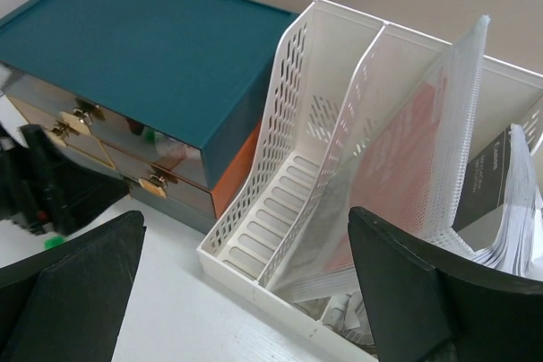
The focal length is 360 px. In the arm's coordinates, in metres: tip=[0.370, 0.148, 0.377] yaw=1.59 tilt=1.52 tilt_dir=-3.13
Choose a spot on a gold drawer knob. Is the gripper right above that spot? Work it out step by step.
Gold drawer knob: pixel (155, 185)
Going straight down, the gripper lands at: (251, 358)
Offset right in the picture ≈ -0.114 m
Offset up in the picture ≈ 0.166 m
Picture right, in the arm's axes = (cos(yaw), sin(yaw)) = (cos(1.59), sin(1.59)) = (-0.019, 1.000)
Picture up, in the arm's axes = (-sin(yaw), cos(yaw)) = (-1.000, -0.019)
Move = offset right · picture right + offset up · picture up = -0.114 · (-0.019, 1.000) + 0.166 · (-1.000, -0.019) = (-0.164, -0.117) m
Target = tip + move = (0.370, 0.148) + (-0.164, -0.117) = (0.206, 0.031) m
Distance to move = √((-0.164)² + (-0.117)²) = 0.201 m
Lined up (within 0.02 m)? 0.201 ≥ 0.02, so no
